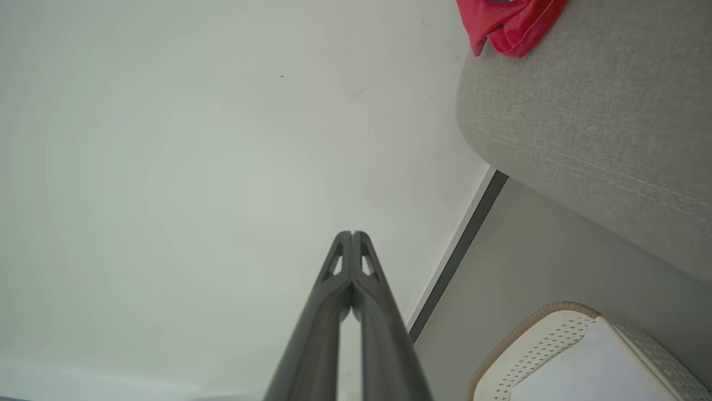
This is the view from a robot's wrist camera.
The spot at (498, 133) has a depth from the camera of eleven inches.
Of the spot at (297, 25) and the spot at (468, 81), the camera is closer to the spot at (468, 81).
The depth at the spot at (523, 305) is twenty-three inches.
